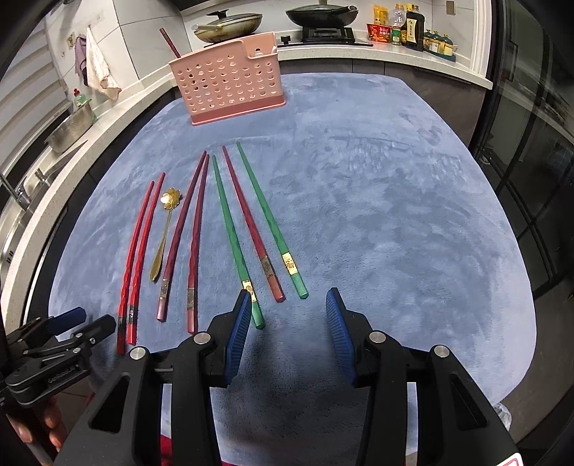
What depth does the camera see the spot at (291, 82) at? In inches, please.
16.8 in or so.
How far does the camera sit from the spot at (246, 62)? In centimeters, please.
Roughly 27.0 cm.
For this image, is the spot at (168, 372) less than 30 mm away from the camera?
no
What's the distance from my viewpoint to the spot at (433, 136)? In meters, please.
Looks like 0.263 m.
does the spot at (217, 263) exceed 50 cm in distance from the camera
no
